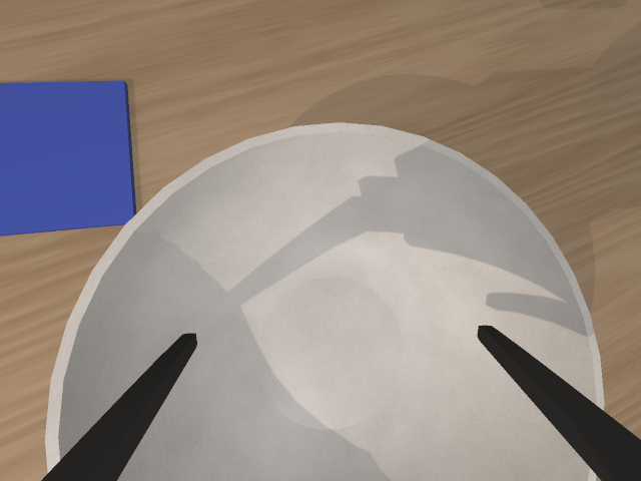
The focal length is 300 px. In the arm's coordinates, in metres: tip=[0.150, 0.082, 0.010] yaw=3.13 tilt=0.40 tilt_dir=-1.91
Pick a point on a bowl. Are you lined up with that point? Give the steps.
Bowl: pixel (331, 319)
Going straight down, the gripper lands at: (327, 324)
Gap right in the image ~ 0.002 m
Gap up in the image ~ 0.002 m
Image right, in the arm's axes = (cos(yaw), sin(yaw)) = (cos(3.13), sin(3.13)) = (-1.000, 0.012)
Image up, in the arm's axes = (-sin(yaw), cos(yaw)) = (-0.012, -1.000)
Move = gap right * image right + gap up * image up = 0.002 * (-1.000, 0.012) + 0.002 * (-0.012, -1.000) = (-0.002, -0.002) m
Target = tip + move = (0.150, 0.082) + (-0.002, -0.002) = (0.148, 0.080) m
Distance to move = sqrt((-0.002)**2 + (-0.002)**2) = 0.003 m
Lined up (within 0.02 m)? 0.003 < 0.02, so yes
